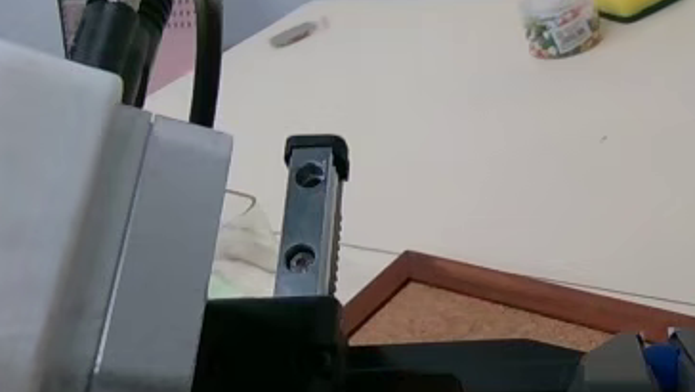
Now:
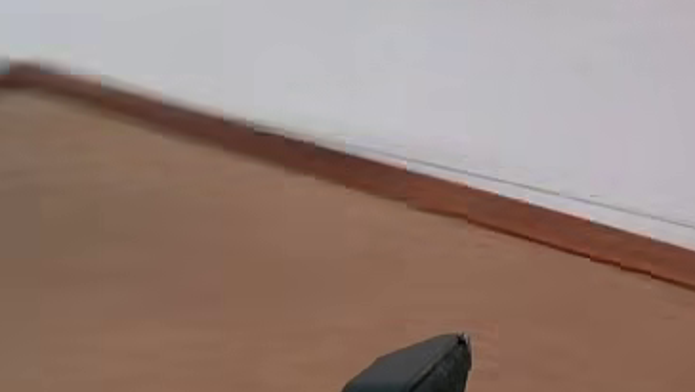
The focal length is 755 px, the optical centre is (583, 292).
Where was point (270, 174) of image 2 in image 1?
out of view
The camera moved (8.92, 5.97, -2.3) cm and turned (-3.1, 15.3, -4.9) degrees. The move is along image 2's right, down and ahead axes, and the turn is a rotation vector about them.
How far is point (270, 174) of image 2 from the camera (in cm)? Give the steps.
In image 1: out of view, so can't triangulate
Depth: about 28.3 cm
